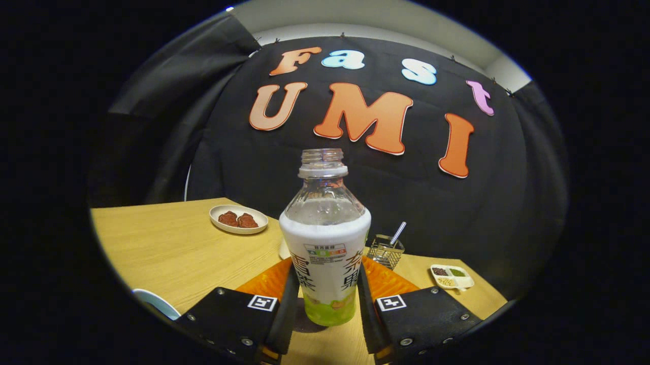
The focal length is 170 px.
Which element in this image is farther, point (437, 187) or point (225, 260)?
point (437, 187)

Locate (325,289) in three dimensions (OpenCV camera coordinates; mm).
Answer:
(-3, 81, 98)

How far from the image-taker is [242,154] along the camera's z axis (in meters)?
0.674

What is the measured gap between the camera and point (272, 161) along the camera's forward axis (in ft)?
2.094

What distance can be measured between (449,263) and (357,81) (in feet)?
3.010

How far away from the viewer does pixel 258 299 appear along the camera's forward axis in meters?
0.065

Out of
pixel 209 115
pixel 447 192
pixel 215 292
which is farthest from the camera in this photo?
pixel 209 115

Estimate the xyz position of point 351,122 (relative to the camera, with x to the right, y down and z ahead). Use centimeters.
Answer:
(7.9, -28.0, 56.1)

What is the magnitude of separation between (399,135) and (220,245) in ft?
2.171

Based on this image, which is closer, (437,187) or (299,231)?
(299,231)

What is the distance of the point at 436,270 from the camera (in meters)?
0.352

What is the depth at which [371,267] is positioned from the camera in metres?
0.116

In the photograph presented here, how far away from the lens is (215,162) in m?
0.714

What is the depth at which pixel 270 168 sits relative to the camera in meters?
0.641

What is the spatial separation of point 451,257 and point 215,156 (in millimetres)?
1252

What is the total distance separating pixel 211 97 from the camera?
680 mm

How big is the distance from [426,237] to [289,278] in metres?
0.588
